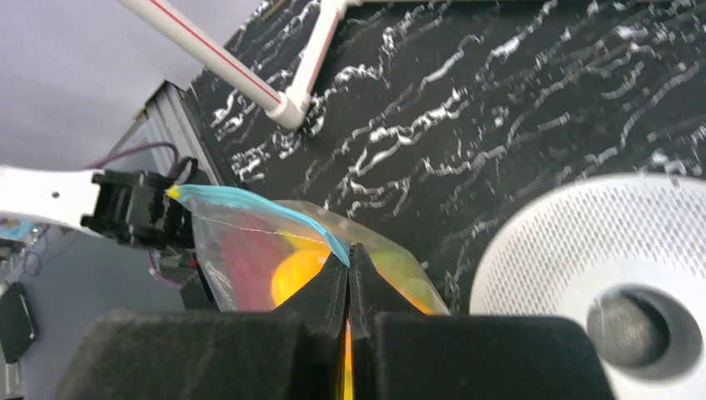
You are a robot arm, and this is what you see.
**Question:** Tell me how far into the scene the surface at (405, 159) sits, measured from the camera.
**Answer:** Looks like 39.1 cm.

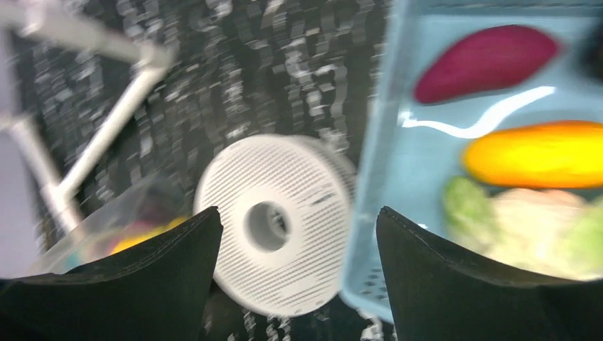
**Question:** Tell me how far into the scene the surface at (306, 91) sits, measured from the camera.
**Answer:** Looks like 37.2 cm.

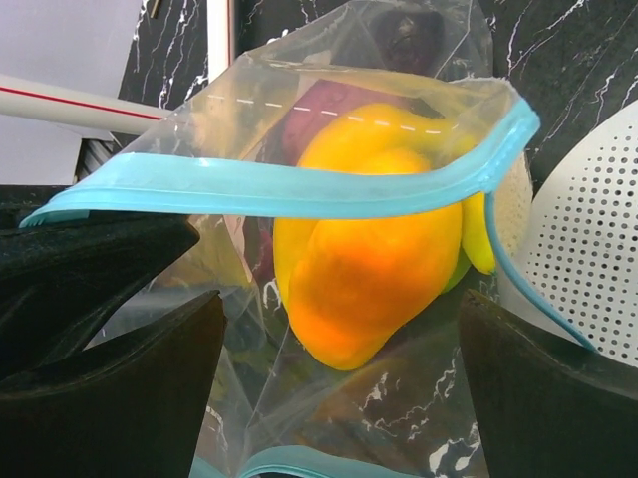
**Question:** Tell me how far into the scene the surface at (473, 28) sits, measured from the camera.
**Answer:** Looks like 27.9 cm.

